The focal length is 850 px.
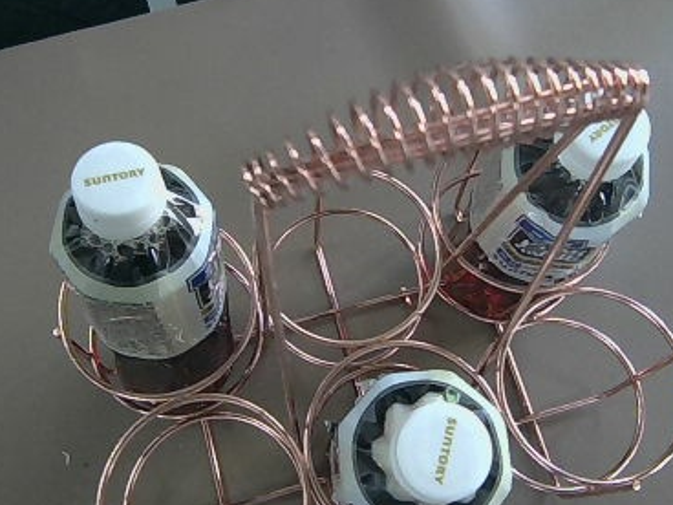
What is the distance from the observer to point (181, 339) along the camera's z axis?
0.36 meters

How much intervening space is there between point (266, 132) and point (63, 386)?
194mm

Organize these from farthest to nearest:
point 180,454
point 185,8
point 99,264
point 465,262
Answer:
point 185,8
point 180,454
point 465,262
point 99,264

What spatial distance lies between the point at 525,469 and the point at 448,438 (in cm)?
23.4

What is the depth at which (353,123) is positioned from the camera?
18.4cm

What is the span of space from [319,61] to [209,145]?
0.302ft

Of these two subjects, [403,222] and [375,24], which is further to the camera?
[375,24]

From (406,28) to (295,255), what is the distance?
6.87 inches

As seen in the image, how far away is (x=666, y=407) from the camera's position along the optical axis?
490mm

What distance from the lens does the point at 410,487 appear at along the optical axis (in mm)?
262

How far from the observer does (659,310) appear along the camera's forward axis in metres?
0.51

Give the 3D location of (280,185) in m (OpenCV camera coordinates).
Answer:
(-0.011, -0.013, 0.162)

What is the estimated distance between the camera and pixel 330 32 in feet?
1.83

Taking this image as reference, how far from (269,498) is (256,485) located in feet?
0.03

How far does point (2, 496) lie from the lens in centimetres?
45.9

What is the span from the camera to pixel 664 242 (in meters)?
0.52

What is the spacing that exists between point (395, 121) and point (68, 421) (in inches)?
13.96

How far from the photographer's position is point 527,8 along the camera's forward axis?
571mm

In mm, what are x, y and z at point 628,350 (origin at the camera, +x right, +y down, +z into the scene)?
(171, 57, 499)

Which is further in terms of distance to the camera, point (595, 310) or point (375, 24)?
point (375, 24)

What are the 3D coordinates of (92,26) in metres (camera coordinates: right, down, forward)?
(-0.168, -0.155, 0.581)

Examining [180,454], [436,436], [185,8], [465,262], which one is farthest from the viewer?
[185,8]

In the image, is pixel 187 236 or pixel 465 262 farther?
pixel 465 262
